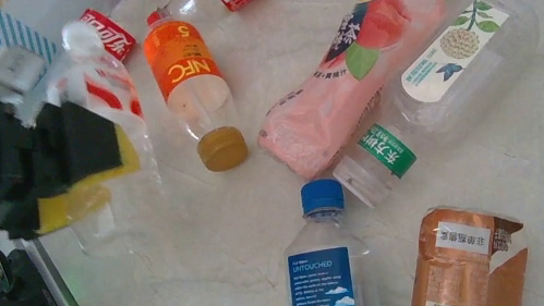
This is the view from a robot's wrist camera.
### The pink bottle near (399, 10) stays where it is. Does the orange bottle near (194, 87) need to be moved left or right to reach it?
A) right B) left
A

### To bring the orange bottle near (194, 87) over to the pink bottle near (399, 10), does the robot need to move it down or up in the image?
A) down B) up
B

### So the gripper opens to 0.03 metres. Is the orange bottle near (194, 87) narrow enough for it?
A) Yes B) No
B

